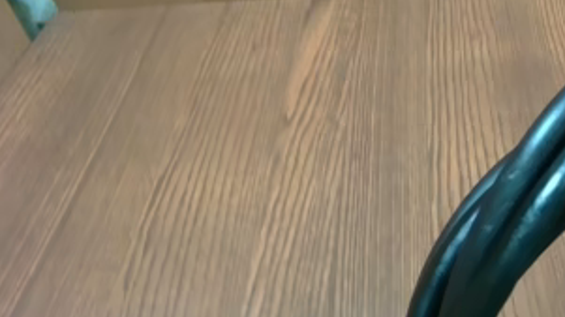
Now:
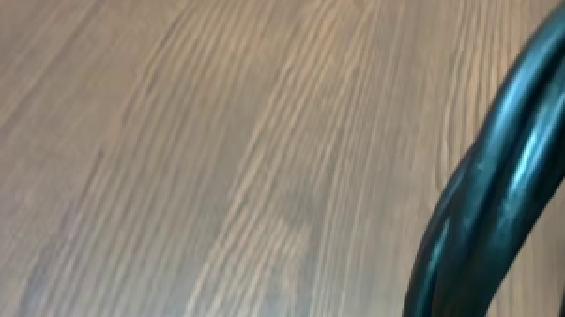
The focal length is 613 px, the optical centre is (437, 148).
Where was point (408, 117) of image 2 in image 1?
[397, 223]
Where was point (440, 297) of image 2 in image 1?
on the gripper
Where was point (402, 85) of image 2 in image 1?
[386, 192]
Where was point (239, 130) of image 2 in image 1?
[236, 272]
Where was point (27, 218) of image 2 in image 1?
out of view
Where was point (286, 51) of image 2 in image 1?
[270, 184]
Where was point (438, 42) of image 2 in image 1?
[413, 142]
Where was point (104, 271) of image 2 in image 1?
out of view
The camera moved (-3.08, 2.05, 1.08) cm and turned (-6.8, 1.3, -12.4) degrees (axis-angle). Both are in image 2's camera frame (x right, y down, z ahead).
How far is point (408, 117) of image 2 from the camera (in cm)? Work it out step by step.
Same point in image 1: (397, 223)
Lens distortion: small
Corrected for the turn = (397, 223) rotated by (6.8, -1.3, 12.4) degrees = (376, 139)
Shift in x = 376 - 408 = -32 px
Pixels from centre = 376 - 437 = -61 px
Depth = (focal length * move right - pixels from centre * move ahead) / shift = (613 * (-3.08) - (-61) * 1.08) / (-32) = (-1888.04 - (-65.88)) / (-32) = -1822.16 / (-32) = 56.9 cm
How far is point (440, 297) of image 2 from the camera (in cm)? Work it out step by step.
Same point in image 1: it moves with the camera, so can't triangulate
Depth by eye: about 9.1 cm
